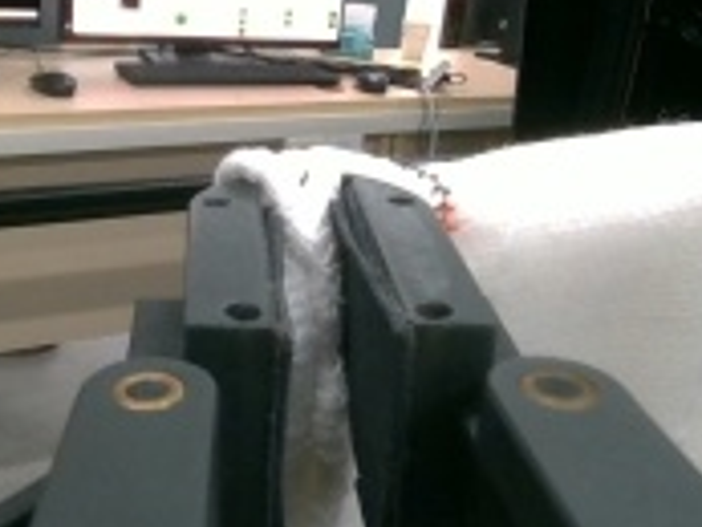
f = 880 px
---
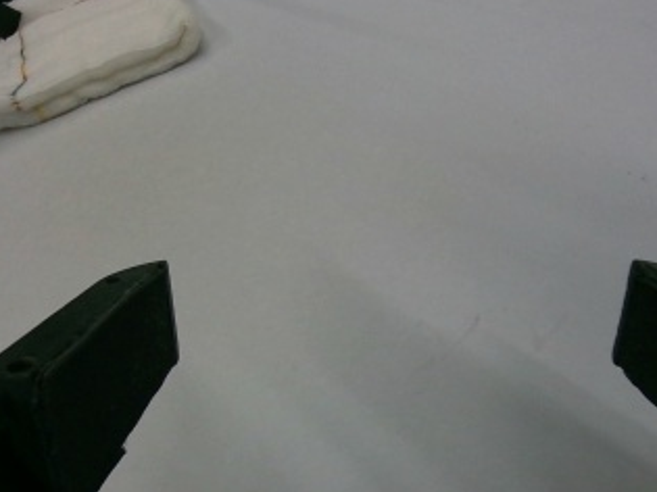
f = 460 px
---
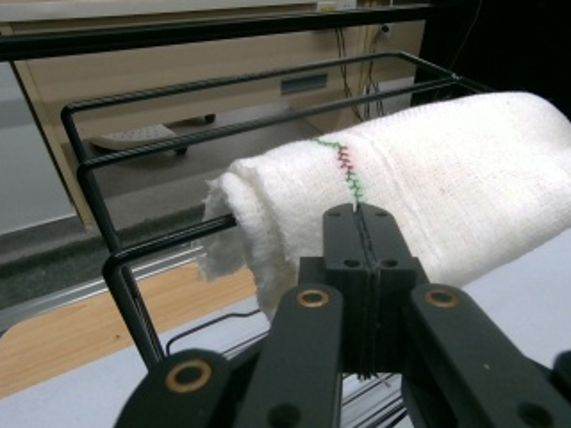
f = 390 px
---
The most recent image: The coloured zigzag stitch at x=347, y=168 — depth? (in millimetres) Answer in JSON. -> {"value_mm": 104}
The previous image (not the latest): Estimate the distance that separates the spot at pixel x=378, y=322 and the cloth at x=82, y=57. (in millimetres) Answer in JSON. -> {"value_mm": 234}
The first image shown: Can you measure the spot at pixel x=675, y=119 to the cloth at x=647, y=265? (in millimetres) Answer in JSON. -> {"value_mm": 1555}
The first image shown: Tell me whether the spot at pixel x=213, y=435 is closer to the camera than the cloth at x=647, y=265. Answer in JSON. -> {"value": true}
